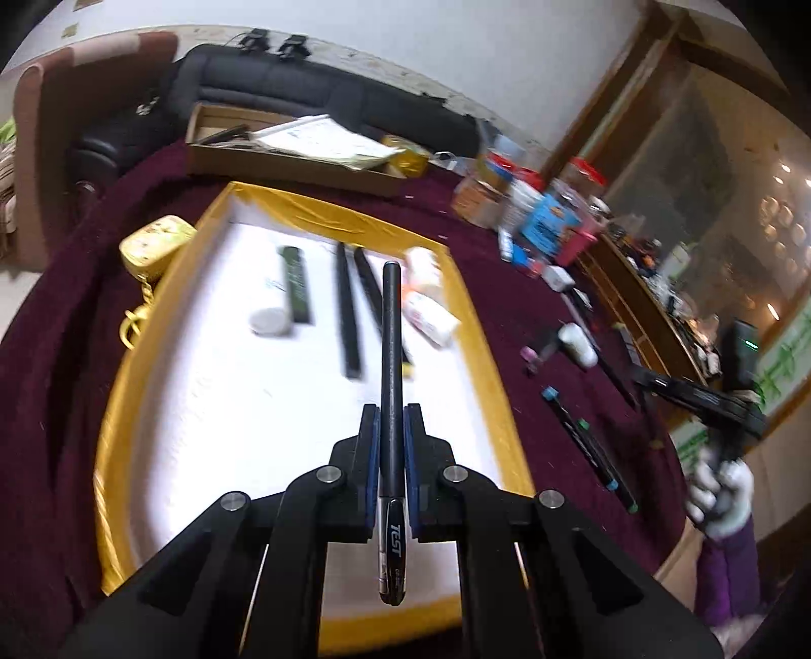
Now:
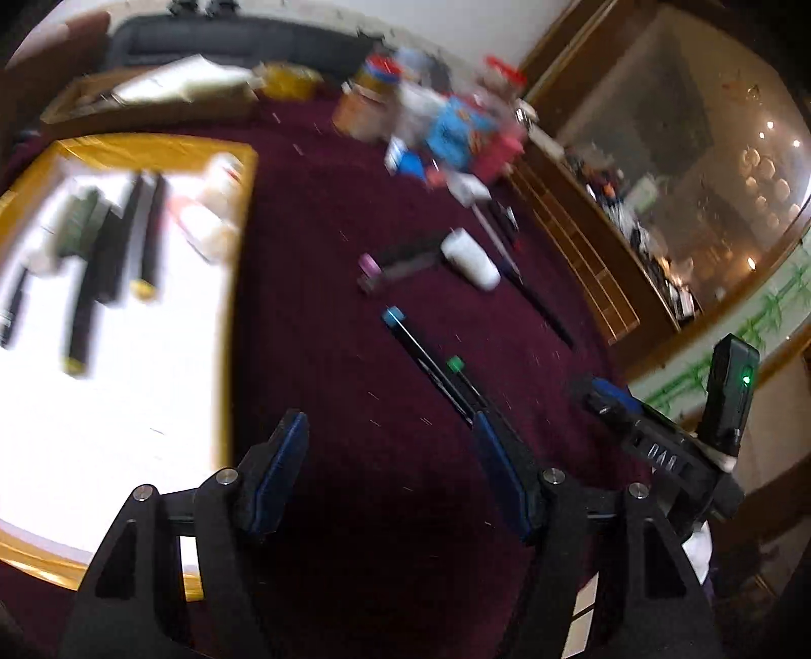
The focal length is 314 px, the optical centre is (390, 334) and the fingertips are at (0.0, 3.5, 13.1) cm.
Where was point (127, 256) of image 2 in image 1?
[371, 333]
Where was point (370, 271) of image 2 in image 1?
[530, 358]
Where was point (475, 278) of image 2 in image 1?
[580, 359]
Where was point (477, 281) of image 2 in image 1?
[581, 361]
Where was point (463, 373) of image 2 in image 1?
[589, 431]
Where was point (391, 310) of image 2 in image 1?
[548, 389]
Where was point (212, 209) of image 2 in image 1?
[437, 302]
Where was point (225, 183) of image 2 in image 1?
[437, 277]
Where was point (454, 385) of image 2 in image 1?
[585, 438]
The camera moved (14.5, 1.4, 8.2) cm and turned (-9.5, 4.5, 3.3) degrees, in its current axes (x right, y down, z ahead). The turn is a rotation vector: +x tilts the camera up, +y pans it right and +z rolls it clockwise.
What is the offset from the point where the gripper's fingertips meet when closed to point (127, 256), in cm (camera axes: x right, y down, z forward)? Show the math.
Match in image 1: (371, 333)
Lens distortion: too large to triangulate
Estimated depth ≈ 15.5 cm
Right of the camera ≈ -18.1 cm
Down from the camera ≈ -5.4 cm
From the fingertips = (right, down, depth) - fingertips = (-18.1, -5.4, 15.5) - (0.0, 3.5, 13.1) = (-18.1, -8.9, 2.4) cm
Is that point where the fingertips would close? no
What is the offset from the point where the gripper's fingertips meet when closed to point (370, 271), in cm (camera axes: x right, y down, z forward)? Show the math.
Match in image 1: (530, 358)
Lens distortion: too large to triangulate
Estimated depth ≈ 25.2 cm
Right of the camera = (x - centre x) * depth / focal length = (370 - 390) * 25.2 / 314 = -1.6 cm
Down from the camera = (y - centre y) * depth / focal length = (271 - 334) * 25.2 / 314 = -5.1 cm
From the fingertips = (right, down, depth) - fingertips = (-1.6, -5.1, 25.2) - (0.0, 3.5, 13.1) = (-1.6, -8.6, 12.1) cm
Is that point where the fingertips would close? no
